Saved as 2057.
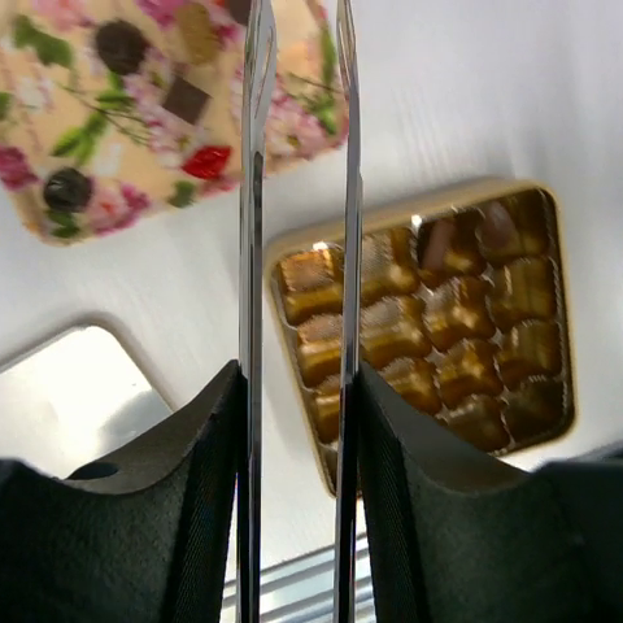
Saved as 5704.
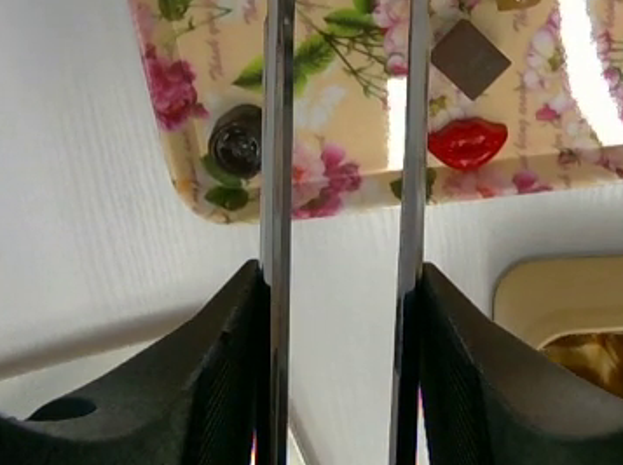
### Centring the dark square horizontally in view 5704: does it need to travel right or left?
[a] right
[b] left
b

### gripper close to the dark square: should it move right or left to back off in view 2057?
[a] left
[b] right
b

